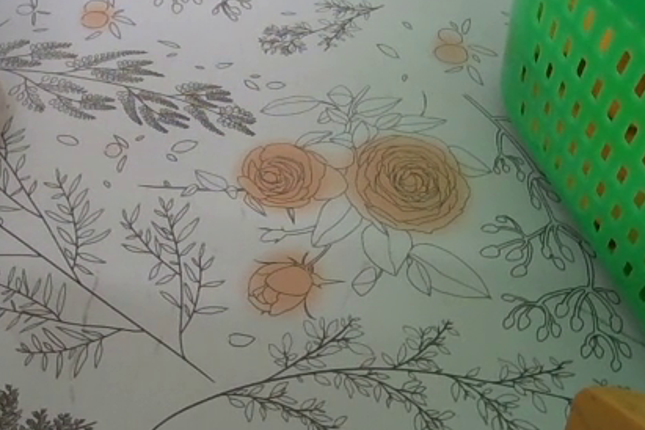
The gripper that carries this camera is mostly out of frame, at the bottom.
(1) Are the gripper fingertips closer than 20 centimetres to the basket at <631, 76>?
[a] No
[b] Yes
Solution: [b]
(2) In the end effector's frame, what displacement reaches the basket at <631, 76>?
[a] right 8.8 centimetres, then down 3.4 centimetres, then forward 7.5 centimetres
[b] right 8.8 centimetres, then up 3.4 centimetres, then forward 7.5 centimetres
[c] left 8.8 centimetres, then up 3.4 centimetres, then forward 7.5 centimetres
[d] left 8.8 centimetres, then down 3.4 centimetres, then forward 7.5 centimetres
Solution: [b]
